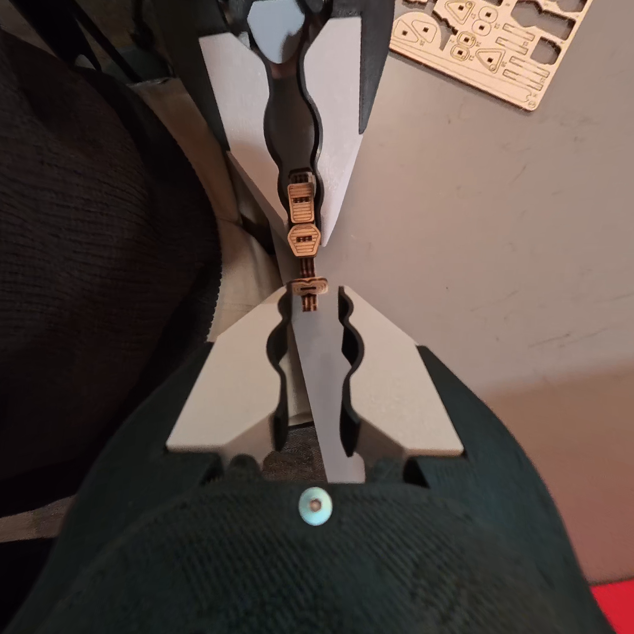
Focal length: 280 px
farthest of the surface at x=195, y=124 and the surface at x=145, y=457: surface at x=195, y=124
depth of the surface at x=364, y=241 (centimeters): 19.9
the surface at x=547, y=186/the surface at x=125, y=46 farther from lens: surface at x=125, y=46
the surface at x=44, y=244 distance from viewpoint (centimeters): 15.6
